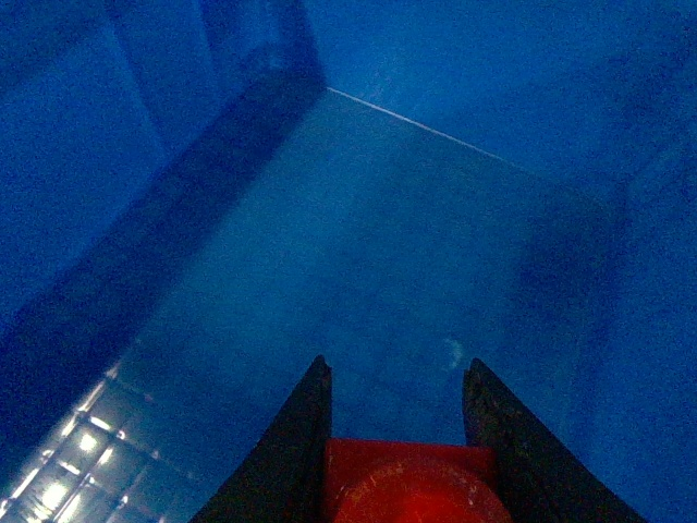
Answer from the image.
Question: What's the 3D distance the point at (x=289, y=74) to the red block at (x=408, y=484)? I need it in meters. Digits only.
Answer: 0.365

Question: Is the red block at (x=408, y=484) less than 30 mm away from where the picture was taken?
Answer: no

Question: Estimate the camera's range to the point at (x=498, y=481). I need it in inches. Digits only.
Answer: 3.0

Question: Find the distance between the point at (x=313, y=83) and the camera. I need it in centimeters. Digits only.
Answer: 36.9

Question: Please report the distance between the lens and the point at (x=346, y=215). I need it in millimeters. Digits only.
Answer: 319

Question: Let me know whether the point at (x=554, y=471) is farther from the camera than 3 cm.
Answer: yes

